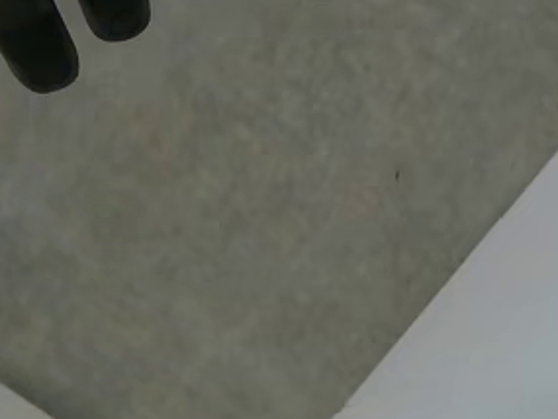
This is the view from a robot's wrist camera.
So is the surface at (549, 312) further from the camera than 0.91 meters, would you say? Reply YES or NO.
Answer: NO
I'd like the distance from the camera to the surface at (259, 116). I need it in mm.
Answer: 667 millimeters
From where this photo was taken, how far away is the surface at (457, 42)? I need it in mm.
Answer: 673 millimeters
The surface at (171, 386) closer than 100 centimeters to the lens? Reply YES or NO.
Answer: YES
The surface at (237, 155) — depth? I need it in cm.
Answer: 67.0 centimeters
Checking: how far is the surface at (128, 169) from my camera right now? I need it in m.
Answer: 0.665 meters
